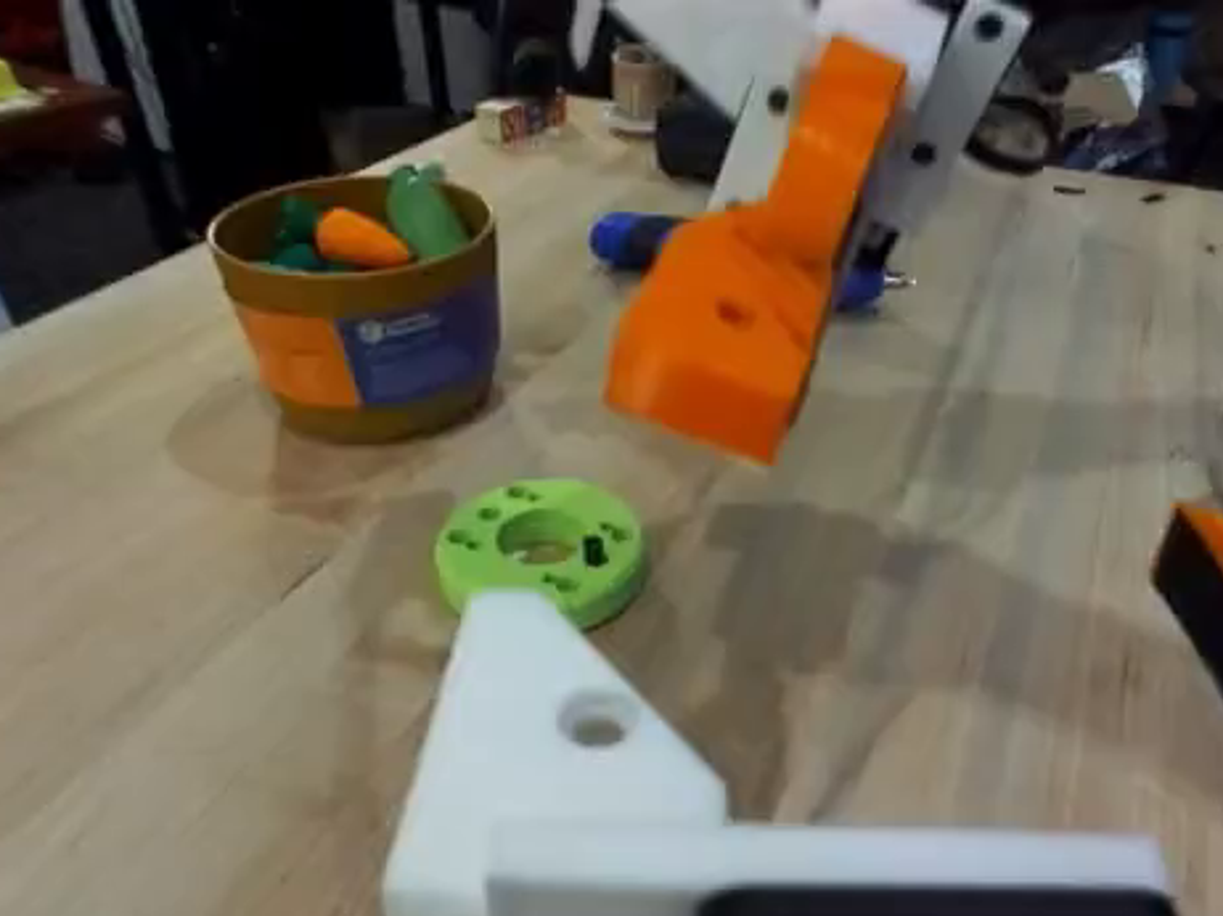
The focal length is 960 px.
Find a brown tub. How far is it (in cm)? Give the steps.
Location: (363, 305)
Edge pixels: (239, 321), (500, 295)
Span in pixels = √((500 − 239)² + (321 − 295)²) = 262 px
Physical span ≈ 12.4 cm
Depth = focal length × physical span ÷ span in pixels = 960 × 12.4 ÷ 262 = 45.4 cm
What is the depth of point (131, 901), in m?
0.299
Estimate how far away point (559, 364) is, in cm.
58.0
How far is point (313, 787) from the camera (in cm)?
33.5
